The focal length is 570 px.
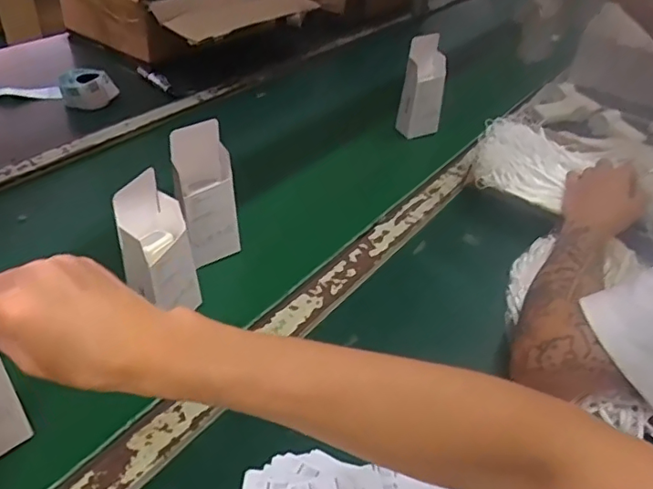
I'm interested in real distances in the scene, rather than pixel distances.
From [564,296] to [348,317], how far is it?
0.218m

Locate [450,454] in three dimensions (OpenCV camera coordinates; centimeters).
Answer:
(7.3, 12.3, 33.0)

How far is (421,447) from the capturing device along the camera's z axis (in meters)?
0.336

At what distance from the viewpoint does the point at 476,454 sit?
324 mm

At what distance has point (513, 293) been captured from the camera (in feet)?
2.165

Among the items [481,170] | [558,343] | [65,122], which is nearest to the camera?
[558,343]

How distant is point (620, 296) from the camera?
492 mm

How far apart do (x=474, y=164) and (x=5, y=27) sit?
7.264ft

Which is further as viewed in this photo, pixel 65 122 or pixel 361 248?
pixel 65 122

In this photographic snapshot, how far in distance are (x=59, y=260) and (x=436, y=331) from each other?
39.6 centimetres

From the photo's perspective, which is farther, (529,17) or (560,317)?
(529,17)

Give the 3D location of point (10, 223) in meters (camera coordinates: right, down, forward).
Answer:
(-0.380, -0.025, 0.680)

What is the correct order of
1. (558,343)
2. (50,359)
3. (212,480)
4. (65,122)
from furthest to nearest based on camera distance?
(65,122) → (558,343) → (212,480) → (50,359)

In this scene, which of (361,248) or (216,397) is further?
(361,248)

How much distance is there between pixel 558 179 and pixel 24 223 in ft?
2.288

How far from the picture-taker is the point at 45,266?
34.8 cm

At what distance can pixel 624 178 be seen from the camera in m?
0.694

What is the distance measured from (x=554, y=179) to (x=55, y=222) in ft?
2.156

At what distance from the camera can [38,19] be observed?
2303 millimetres

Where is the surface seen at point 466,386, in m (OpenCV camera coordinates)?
(0.083, 0.084, 0.336)

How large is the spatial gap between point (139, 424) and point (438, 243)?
40.4 centimetres

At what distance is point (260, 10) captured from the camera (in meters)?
1.020

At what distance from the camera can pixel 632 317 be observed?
480 mm
